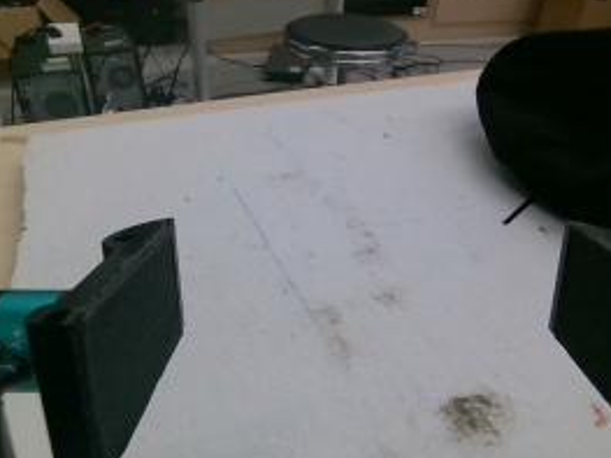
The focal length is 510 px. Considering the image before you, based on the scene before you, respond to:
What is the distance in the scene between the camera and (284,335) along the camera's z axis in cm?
24.4

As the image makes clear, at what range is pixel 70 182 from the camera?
0.34 meters

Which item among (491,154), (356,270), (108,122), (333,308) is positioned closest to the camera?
(333,308)

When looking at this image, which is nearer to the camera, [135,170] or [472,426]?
[472,426]

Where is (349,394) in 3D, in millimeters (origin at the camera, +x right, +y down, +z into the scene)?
(19, 71, 219)

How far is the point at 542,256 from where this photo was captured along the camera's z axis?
298mm

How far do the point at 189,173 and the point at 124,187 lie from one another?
0.04 metres

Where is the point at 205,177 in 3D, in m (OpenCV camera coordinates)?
(-0.070, -0.036, 0.355)

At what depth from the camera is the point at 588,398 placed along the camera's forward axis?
0.719 ft

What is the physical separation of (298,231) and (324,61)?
95.9 cm

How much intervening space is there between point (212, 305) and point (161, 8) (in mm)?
2614

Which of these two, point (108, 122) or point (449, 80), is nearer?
point (108, 122)

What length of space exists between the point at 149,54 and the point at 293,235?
8.155 ft

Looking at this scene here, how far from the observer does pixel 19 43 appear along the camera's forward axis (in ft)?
4.61

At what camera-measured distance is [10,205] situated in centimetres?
33.4

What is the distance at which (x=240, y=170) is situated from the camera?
365 millimetres

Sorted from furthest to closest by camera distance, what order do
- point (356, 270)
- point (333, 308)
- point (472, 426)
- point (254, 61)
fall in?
point (254, 61)
point (356, 270)
point (333, 308)
point (472, 426)

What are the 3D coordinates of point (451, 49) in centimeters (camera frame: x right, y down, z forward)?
(82.8, -101.2, 281.5)

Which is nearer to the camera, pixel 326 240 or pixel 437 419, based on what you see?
pixel 437 419

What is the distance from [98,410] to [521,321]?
0.23 m

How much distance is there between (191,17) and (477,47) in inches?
71.36

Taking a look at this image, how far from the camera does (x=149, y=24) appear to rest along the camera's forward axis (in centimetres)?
254.5

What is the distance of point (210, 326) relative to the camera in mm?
247
